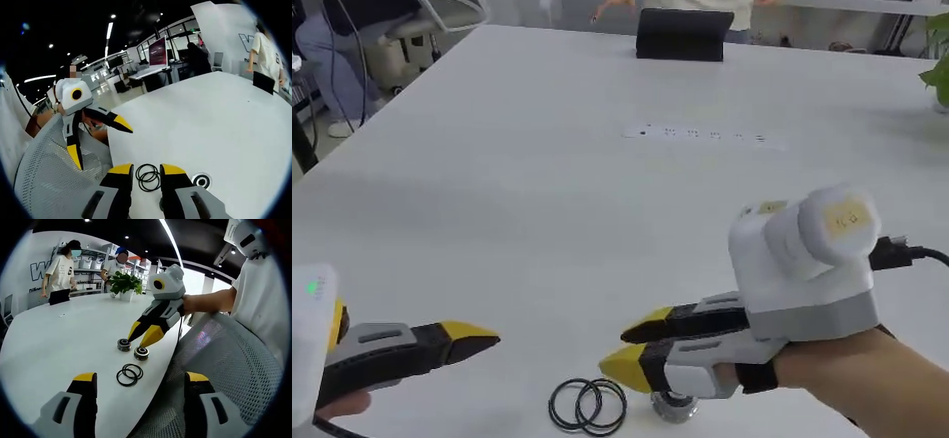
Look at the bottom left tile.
- Is it the potted plant @ (123, 283) or the spot at pixel (215, 348) that's closer to the camera?
= spot at pixel (215, 348)
- Is it the spot at pixel (200, 271) or the spot at pixel (70, 317) that's closer to the camera?
= spot at pixel (70, 317)
- Is it the spot at pixel (136, 376) or the spot at pixel (161, 409) that's closer to the camera?
= spot at pixel (161, 409)
- Is it the spot at pixel (114, 280) or the spot at pixel (138, 385) that's closer to the camera?
= spot at pixel (138, 385)
- How far does the potted plant @ (123, 283) sit from the spot at pixel (161, 409)? Answer in inches. Leave out the unit.
= 37.7
